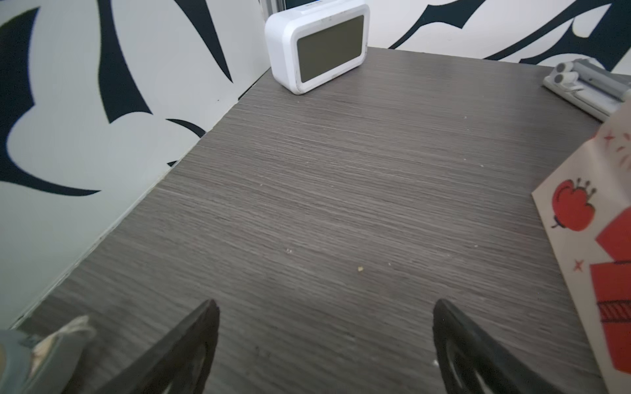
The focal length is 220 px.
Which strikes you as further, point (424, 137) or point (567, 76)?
point (567, 76)

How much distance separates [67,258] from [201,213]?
15.1 cm

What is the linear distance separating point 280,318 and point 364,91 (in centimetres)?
26.3

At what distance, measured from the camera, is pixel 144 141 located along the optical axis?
25.5cm

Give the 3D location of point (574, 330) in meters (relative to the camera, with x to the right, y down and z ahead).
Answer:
(0.144, 0.077, 0.126)

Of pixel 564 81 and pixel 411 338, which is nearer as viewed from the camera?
pixel 411 338

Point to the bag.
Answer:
(600,239)

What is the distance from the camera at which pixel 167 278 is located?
15.1 centimetres

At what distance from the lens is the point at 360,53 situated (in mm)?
313

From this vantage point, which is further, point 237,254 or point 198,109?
point 198,109

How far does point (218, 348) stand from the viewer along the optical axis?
0.13 metres

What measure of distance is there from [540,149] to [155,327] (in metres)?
0.35

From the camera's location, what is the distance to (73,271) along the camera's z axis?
0.16m

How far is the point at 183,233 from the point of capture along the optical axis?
17.3 centimetres

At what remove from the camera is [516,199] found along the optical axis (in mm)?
182

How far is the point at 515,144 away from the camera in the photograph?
0.730 feet

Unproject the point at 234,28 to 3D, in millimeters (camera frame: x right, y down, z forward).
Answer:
(-140, -236, 346)

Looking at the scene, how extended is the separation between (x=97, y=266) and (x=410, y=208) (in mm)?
238
